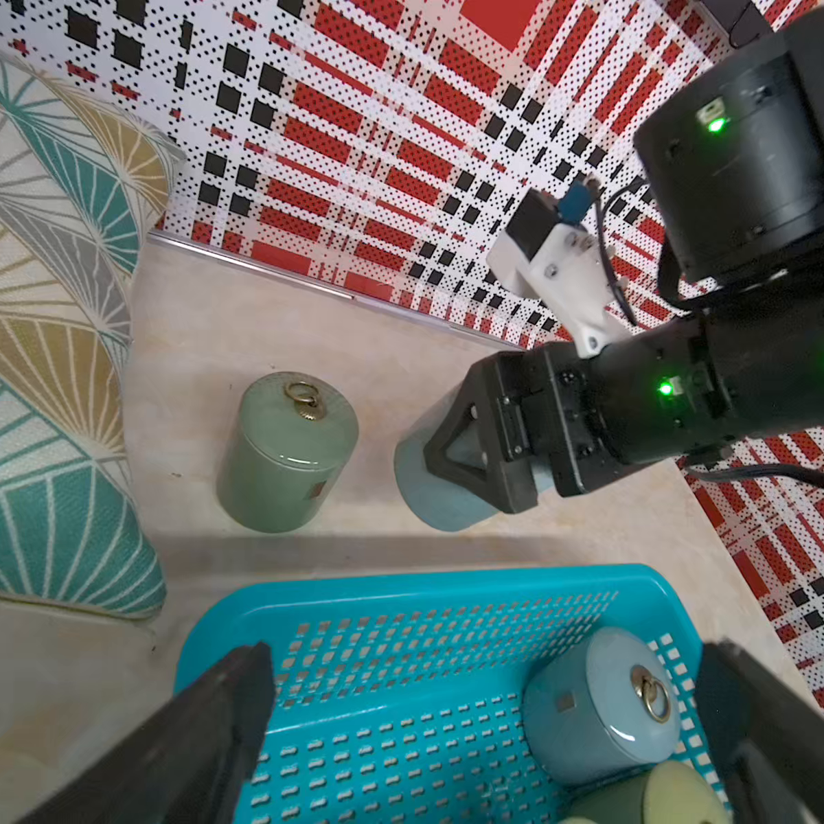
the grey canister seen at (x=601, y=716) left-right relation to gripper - right
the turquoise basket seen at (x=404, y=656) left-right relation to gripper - left
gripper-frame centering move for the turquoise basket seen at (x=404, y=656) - left by 5 cm and down by 18 cm
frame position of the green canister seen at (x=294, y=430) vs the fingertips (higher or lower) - higher
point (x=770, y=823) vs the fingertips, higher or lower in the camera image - lower
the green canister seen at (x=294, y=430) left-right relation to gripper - left
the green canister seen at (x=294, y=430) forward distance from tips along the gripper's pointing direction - 21 cm
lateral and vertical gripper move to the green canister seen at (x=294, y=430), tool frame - left by 12 cm and down by 6 cm
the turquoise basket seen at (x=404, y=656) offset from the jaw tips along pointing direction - 13 cm
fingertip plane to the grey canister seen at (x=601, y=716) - 12 cm
